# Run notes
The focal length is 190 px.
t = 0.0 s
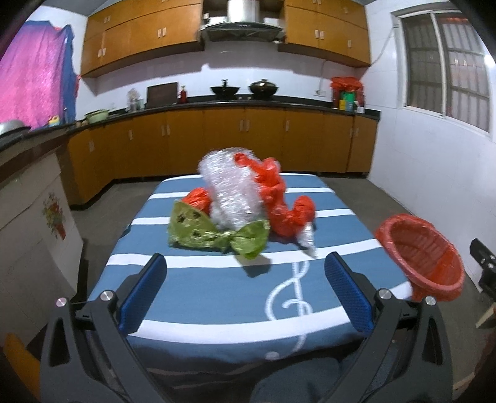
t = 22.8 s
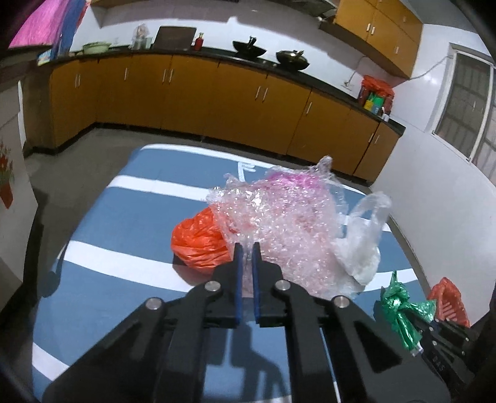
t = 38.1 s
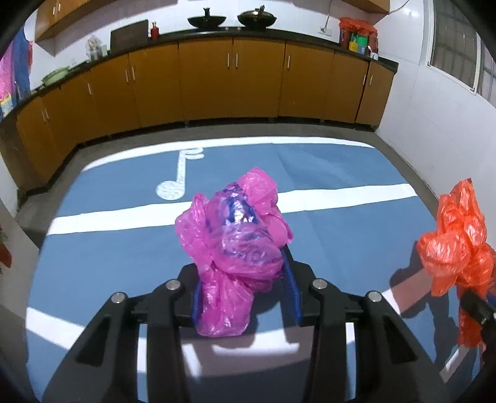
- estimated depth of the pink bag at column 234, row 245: 87 mm.
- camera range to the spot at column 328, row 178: 220 mm.
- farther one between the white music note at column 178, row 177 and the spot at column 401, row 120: The spot at column 401, row 120.
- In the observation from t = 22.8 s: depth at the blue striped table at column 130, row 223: 188 mm.
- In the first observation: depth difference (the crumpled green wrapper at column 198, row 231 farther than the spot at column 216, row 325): 131 mm.
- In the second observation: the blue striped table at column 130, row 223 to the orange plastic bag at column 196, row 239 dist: 98 mm.
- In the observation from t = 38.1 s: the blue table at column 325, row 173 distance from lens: 226 mm.
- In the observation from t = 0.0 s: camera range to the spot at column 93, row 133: 1329 mm.
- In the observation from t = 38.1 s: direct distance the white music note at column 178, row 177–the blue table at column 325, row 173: 181 mm.
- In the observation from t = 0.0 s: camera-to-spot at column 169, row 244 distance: 338 mm.
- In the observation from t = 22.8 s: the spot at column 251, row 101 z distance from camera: 1337 mm.
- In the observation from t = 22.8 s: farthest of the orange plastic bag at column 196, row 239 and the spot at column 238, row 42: The spot at column 238, row 42.
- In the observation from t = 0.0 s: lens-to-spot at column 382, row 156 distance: 1700 mm.
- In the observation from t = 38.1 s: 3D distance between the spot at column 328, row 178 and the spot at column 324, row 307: 187 mm.
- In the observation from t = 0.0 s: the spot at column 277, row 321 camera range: 208 mm.
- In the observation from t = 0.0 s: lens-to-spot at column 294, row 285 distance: 259 mm.
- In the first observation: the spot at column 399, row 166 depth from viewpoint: 1446 mm.
